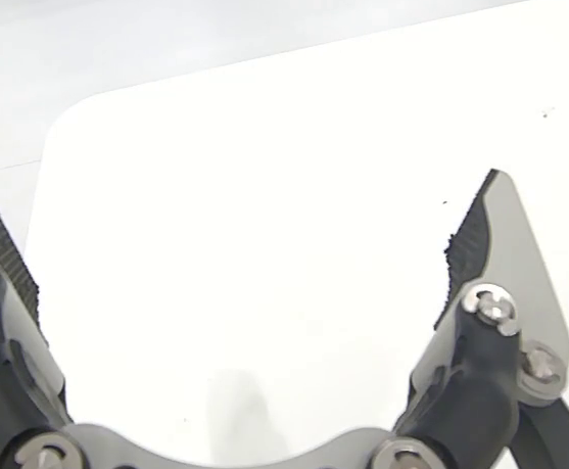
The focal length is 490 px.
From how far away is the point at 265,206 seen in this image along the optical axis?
0.341 meters

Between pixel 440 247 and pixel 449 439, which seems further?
pixel 440 247

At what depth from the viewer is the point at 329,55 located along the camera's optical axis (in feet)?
1.364

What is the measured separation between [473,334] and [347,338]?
20.4cm

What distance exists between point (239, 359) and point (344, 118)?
196 millimetres

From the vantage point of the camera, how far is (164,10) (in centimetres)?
166.7

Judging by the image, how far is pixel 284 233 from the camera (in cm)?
32.8

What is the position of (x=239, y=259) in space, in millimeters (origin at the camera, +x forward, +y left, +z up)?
(321, 29, -16)

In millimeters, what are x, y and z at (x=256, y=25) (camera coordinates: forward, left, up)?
(1571, 86, 702)

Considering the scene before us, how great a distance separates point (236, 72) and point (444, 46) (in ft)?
0.583

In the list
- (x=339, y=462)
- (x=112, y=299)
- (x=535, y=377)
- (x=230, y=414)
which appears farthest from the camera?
(x=112, y=299)

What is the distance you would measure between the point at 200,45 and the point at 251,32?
0.580 ft

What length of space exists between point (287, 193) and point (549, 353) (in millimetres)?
259

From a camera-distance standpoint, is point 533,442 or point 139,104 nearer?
point 533,442

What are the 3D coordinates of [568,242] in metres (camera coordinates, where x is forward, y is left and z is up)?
(0.308, -0.166, -0.004)

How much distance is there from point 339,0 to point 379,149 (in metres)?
1.448

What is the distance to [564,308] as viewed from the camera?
0.946 ft

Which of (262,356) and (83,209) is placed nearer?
(262,356)

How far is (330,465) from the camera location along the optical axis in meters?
0.069

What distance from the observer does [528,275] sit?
103mm

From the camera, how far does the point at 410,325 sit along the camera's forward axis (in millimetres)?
290

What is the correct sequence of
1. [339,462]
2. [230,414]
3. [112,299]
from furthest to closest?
[112,299], [230,414], [339,462]

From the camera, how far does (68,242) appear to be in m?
0.337
